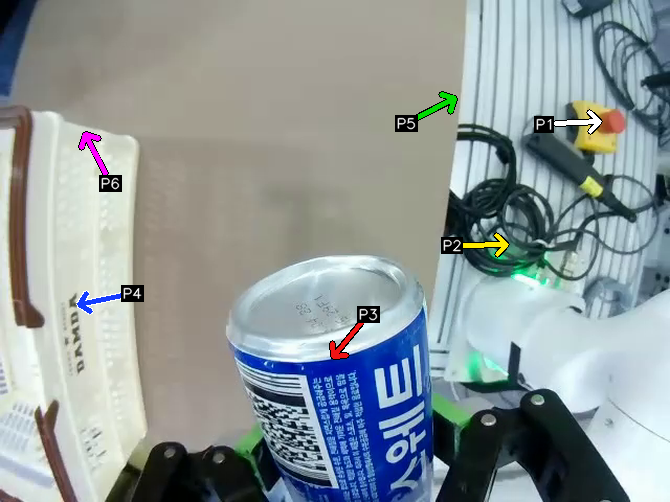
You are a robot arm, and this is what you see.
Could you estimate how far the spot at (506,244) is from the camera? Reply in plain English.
Depth: 51.6 cm.
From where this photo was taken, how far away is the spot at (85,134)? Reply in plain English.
It's roughly 26.6 cm from the lens.
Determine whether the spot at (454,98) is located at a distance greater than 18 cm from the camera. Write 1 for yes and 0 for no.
1
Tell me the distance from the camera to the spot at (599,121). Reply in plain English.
Roughly 45.5 cm from the viewpoint.
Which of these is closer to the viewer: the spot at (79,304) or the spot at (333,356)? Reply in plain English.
the spot at (333,356)
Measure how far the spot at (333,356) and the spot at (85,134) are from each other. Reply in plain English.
Just about 30.5 cm.
